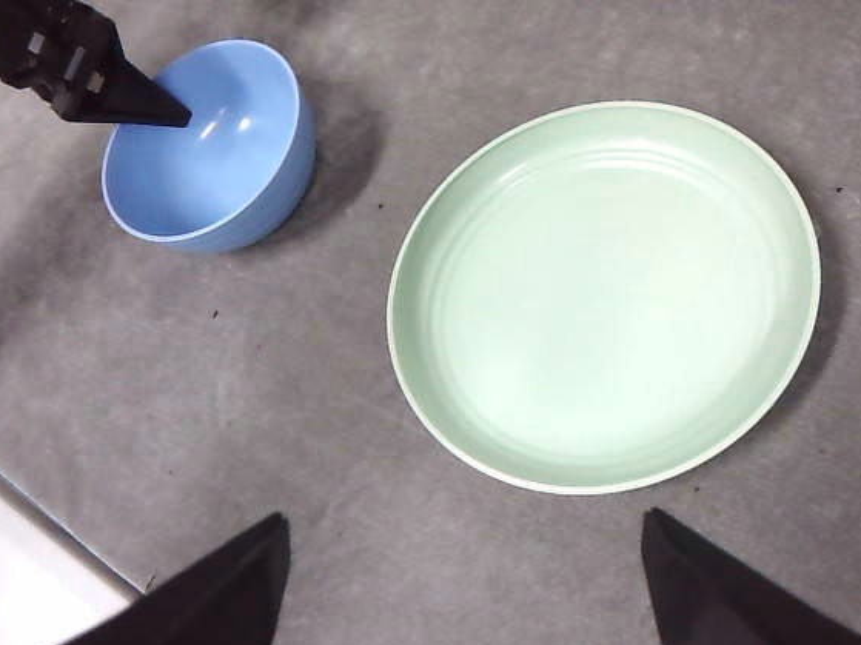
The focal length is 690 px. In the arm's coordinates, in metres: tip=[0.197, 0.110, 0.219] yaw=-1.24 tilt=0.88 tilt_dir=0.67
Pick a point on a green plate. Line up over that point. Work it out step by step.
Green plate: at (604, 293)
Spot straight below the gripper: (642, 628)
Gap right in the picture ≈ 0.000 m
Gap up in the picture ≈ 0.157 m
Picture right, in the arm's axes = (cos(yaw), sin(yaw)) = (cos(-1.24), sin(-1.24)) = (0.325, -0.946)
Picture up, in the arm's axes = (-sin(yaw), cos(yaw)) = (0.946, 0.325)
Move = gap right * picture right + gap up * picture up = 0.000 * (0.325, -0.946) + 0.157 * (0.946, 0.325) = (0.149, 0.051) m
Goal = tip + move = (0.197, 0.110) + (0.149, 0.051) = (0.346, 0.161) m
Length of the move = sqrt(0.149^2 + 0.051^2) = 0.157 m
Lined up already (within 0.02 m)? 0.157 >= 0.02, so no
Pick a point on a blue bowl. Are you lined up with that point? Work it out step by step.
Blue bowl: at (208, 185)
Spot straight below the gripper: (642, 628)
Gap right in the picture ≈ -0.246 m
Gap up in the picture ≈ 0.276 m
Picture right, in the arm's axes = (cos(yaw), sin(yaw)) = (cos(-1.24), sin(-1.24)) = (0.325, -0.946)
Picture up, in the arm's axes = (-sin(yaw), cos(yaw)) = (0.946, 0.325)
Move = gap right * picture right + gap up * picture up = -0.246 * (0.325, -0.946) + 0.276 * (0.946, 0.325) = (0.181, 0.322) m
Goal = tip + move = (0.197, 0.110) + (0.181, 0.322) = (0.378, 0.432) m
Length of the move = sqrt(0.181^2 + 0.322^2) = 0.369 m
Lined up (within 0.02 m)? 0.369 >= 0.02, so no
